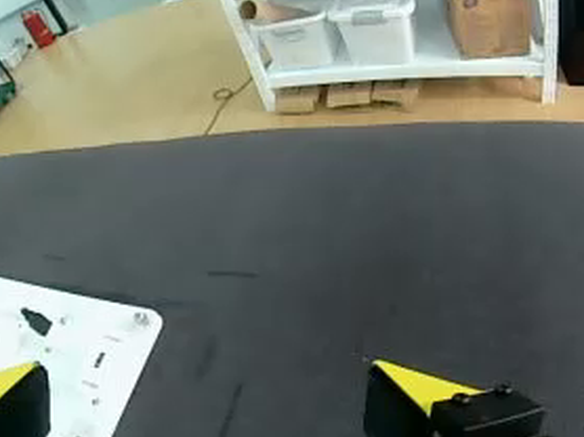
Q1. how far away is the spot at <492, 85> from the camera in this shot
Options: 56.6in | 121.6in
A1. 56.6in

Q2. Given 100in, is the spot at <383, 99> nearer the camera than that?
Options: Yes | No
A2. Yes

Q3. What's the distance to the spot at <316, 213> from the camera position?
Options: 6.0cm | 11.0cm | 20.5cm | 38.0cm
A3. 38.0cm

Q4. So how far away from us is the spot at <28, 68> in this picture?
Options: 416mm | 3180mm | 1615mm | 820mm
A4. 3180mm

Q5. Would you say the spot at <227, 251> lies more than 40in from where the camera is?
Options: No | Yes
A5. No

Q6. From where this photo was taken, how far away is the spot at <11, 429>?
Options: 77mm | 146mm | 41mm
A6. 77mm

